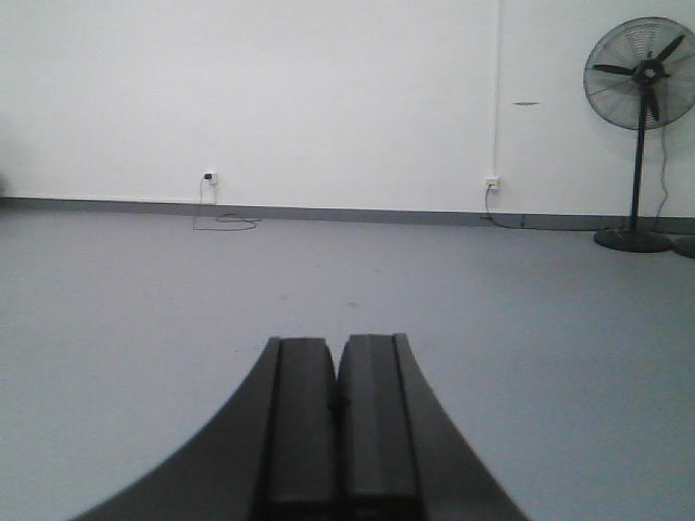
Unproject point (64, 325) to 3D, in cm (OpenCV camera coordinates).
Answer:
(-118.1, 38.1, 237.9)

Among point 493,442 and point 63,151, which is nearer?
point 493,442

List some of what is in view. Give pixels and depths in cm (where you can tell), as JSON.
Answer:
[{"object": "wall socket", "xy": [210, 175], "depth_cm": 390.2}, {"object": "thin cable", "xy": [226, 219]}, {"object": "pedestal fan", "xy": [641, 81], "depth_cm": 288.6}, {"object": "white wall", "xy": [326, 88], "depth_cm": 349.5}, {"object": "grey floor", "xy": [131, 327], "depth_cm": 231.3}]

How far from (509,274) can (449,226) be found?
88.5 cm

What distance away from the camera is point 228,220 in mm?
3903

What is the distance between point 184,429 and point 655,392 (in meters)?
1.45

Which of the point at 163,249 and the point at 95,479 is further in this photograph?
the point at 163,249

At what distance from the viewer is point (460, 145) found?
3408 millimetres

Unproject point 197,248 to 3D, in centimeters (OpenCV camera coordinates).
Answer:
(-84.5, 5.9, 333.5)

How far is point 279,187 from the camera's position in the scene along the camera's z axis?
12.415 feet

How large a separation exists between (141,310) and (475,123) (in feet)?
7.32

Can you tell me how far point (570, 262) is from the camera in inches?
110.19

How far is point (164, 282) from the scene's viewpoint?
280.1cm

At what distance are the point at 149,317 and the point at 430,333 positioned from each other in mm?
1239

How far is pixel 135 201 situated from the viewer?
4.16 meters

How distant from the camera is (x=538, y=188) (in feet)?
10.99

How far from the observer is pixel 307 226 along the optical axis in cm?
367.3

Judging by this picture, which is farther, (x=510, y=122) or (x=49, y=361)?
(x=510, y=122)
